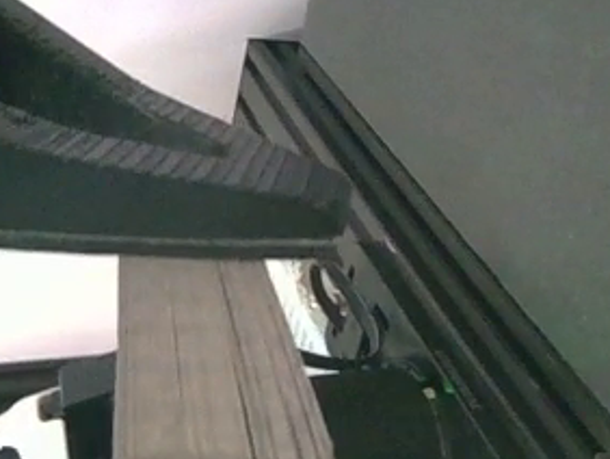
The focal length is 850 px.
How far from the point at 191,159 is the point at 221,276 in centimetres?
1.4

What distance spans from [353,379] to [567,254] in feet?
0.324

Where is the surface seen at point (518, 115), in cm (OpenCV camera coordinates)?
(7.9, -4.2, 31.4)

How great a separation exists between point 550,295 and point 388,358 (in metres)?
0.099

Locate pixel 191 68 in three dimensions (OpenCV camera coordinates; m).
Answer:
(-0.078, -0.110, 0.574)

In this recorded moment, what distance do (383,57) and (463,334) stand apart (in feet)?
0.472

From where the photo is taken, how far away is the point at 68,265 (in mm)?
634

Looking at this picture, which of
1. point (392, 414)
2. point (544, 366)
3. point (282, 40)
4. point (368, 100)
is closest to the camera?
point (544, 366)

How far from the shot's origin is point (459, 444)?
0.329 meters

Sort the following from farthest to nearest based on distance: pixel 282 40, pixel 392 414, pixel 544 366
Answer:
1. pixel 282 40
2. pixel 392 414
3. pixel 544 366

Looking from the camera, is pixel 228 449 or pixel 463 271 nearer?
pixel 228 449

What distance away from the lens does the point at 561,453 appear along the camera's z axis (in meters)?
0.295

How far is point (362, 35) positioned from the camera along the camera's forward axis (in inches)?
16.74

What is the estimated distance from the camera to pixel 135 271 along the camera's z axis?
0.084 m

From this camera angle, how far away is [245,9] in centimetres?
56.1

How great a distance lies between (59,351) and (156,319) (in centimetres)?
63.8

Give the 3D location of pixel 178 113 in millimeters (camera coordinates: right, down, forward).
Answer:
(-16, -14, 105)

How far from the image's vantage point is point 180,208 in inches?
3.41

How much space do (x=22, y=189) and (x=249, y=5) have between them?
0.499 metres

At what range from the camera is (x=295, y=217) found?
0.296ft

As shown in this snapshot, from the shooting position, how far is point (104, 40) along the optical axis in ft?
1.772

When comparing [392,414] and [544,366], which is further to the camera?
[392,414]
